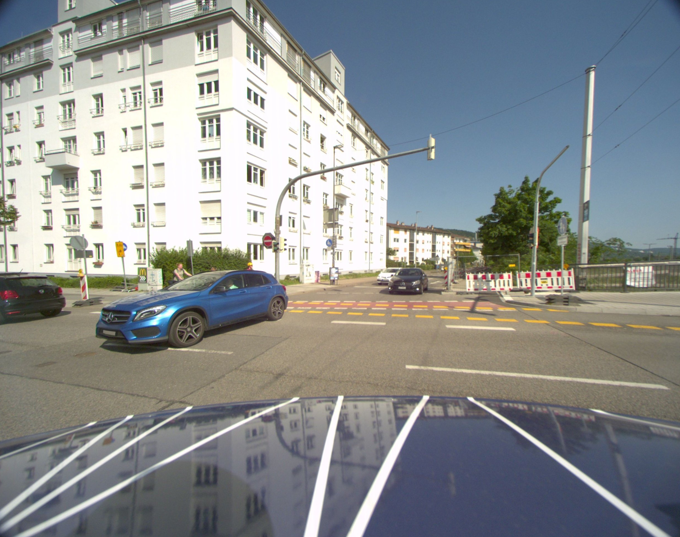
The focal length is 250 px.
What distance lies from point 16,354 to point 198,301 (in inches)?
148

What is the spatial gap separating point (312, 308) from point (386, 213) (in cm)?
3371

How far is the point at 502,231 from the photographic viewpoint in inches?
1017

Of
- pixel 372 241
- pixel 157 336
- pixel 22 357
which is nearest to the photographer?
pixel 157 336

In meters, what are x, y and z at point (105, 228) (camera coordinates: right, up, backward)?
(-17.98, 3.04, -19.43)

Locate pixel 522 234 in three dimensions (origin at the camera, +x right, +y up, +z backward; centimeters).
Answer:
(1938, 356, -2670)

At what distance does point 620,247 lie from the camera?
57.7 feet

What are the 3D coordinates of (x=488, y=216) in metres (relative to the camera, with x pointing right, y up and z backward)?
(16.90, 5.91, -28.66)

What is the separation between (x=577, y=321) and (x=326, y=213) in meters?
15.5

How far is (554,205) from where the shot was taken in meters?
25.2

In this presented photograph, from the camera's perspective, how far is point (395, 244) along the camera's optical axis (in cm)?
7655

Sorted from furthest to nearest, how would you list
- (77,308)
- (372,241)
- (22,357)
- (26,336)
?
(372,241), (77,308), (26,336), (22,357)

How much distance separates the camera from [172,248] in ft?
58.8

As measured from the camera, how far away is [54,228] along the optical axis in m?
20.9

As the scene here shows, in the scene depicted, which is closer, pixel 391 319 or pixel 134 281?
pixel 391 319

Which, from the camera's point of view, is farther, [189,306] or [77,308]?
[77,308]

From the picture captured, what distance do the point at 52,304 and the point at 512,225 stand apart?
3376 centimetres

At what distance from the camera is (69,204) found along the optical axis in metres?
20.4

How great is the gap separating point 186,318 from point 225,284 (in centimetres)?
116

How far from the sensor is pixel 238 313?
6033 millimetres

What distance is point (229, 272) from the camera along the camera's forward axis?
15687 mm

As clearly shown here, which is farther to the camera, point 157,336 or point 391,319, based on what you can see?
point 391,319

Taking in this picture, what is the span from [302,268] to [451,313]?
41.4ft
